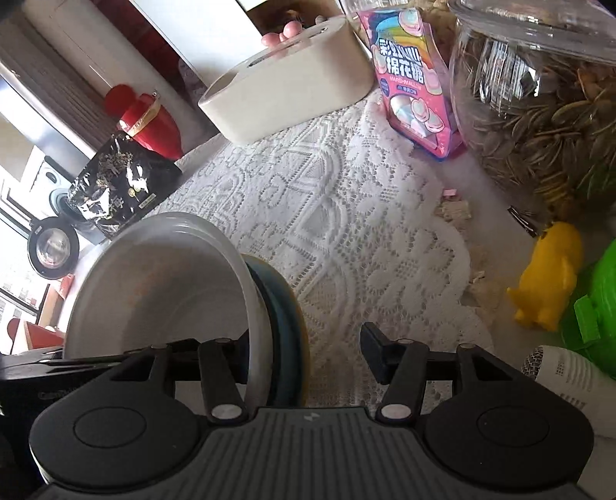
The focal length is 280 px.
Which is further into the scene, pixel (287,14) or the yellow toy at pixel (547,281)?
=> It would be pixel (287,14).
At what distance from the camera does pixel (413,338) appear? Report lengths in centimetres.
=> 16.9 centimetres from the camera.
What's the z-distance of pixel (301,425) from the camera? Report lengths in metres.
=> Somewhere near 0.052 metres.
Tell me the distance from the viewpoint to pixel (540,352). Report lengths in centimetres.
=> The camera is 10.4 centimetres from pixel (540,352).
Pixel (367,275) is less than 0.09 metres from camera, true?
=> no
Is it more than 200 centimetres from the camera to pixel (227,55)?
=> no
